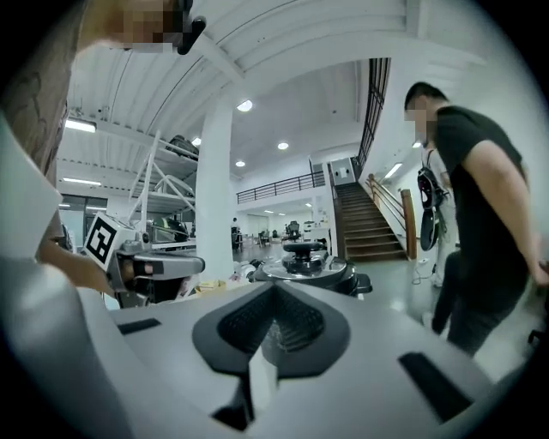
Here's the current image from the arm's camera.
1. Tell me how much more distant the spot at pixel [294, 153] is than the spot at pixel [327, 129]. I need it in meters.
~1.27 m
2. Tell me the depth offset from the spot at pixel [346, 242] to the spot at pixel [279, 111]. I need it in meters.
~1.71 m
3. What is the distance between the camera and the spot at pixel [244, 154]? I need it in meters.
~6.97 m
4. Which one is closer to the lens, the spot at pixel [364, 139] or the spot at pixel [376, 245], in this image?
the spot at pixel [376, 245]
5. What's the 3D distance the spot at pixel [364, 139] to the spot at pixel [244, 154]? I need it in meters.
~6.00 m
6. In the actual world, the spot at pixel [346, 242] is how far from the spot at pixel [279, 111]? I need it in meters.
~5.40 m
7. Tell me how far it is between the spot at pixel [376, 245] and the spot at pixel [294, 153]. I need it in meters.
~6.34 m
